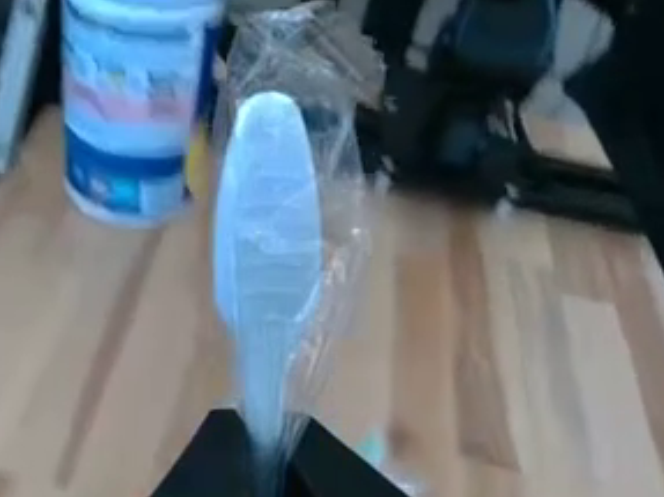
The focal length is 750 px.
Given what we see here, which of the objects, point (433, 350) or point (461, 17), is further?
point (461, 17)

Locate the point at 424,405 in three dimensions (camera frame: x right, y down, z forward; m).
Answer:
(0.059, 0.104, 0.506)

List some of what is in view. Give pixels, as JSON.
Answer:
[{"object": "clear-wrapped toothbrush", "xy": [264, 220]}]

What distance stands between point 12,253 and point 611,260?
0.49 m

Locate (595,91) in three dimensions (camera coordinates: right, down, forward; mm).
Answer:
(70, -42, 227)

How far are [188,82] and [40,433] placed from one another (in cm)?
25.0

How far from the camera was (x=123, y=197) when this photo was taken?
54.7cm

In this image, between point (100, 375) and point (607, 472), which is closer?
point (100, 375)

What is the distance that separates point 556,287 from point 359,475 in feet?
1.91

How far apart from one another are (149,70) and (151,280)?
5.73 inches

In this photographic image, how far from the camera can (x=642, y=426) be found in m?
0.54

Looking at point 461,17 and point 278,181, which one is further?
point 461,17

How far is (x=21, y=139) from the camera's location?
0.62m

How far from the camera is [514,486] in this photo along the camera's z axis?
473 mm

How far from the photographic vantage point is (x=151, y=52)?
18.87 inches

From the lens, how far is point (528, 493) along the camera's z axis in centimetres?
47.1

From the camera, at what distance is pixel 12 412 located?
41.5cm

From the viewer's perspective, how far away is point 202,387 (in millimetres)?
469
